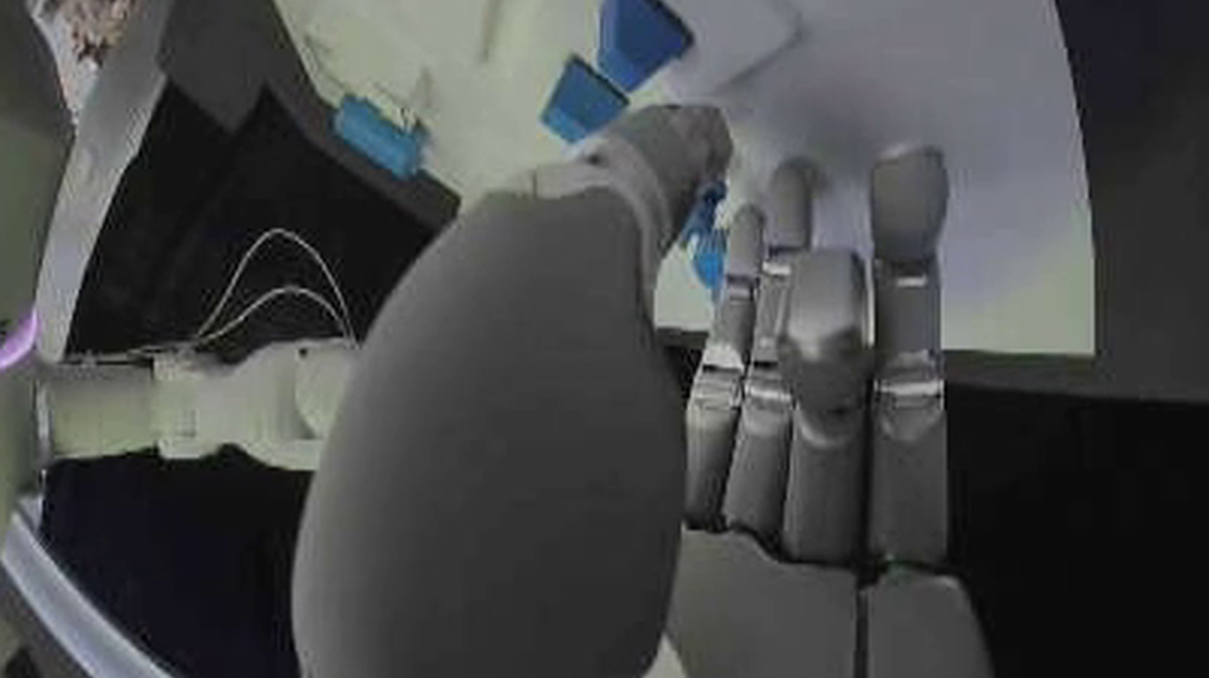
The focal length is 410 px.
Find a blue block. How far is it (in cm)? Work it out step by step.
Position in the image: (640, 34)
Endpoints: (596, 66), (658, 4)
Apparent size = √((658 − 596)² + (66 − 4)²) = 88 px
Actual size ≈ 2.0 cm
Depth = focal length × actual size ÷ apparent size = 410 × 2.0 ÷ 88 = 9.3 cm
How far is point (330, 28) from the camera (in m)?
0.154
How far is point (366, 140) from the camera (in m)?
0.234
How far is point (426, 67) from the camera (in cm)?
17.5
